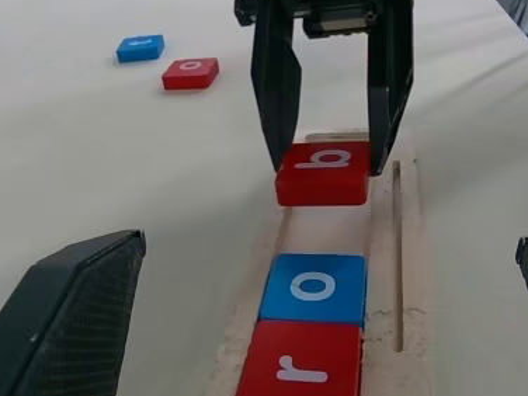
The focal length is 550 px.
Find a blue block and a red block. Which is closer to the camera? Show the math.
Blue block: pixel (312, 288), depth ≈ 16.3 cm
Red block: pixel (299, 379), depth ≈ 13.7 cm
Compare the depths: 13.7 < 16.3
Answer: red block
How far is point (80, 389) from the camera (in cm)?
7.1
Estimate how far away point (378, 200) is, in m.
0.199
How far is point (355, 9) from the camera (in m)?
0.205
